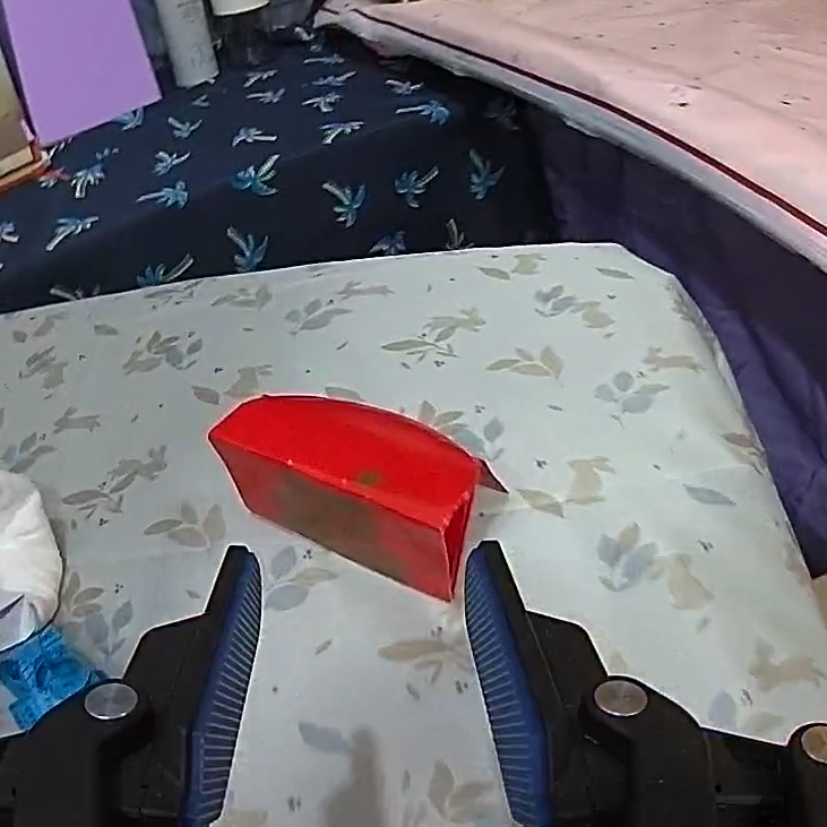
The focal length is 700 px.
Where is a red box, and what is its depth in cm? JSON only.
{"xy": [358, 496], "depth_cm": 20.8}
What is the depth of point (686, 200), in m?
0.57
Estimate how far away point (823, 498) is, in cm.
56.0
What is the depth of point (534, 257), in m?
0.38
